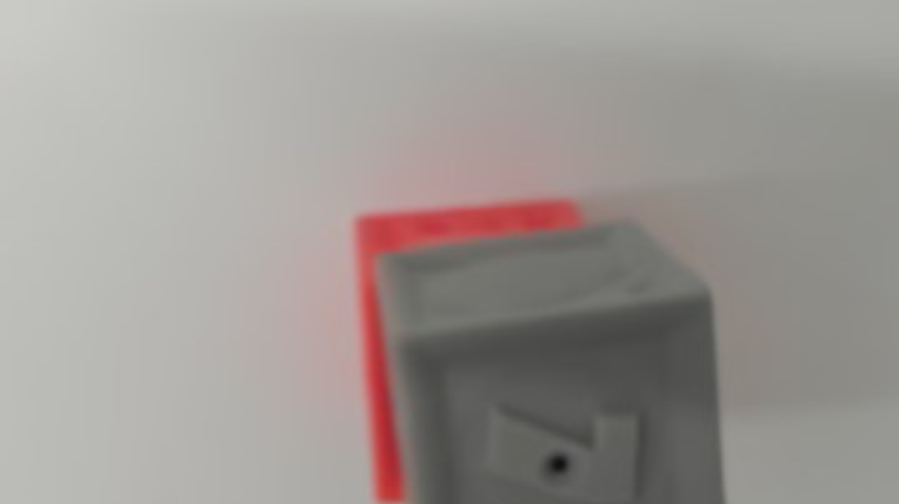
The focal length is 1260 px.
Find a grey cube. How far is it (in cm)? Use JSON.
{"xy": [555, 360], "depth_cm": 21.9}
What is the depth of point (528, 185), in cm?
31.8
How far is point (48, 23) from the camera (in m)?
0.31
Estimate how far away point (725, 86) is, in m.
0.31
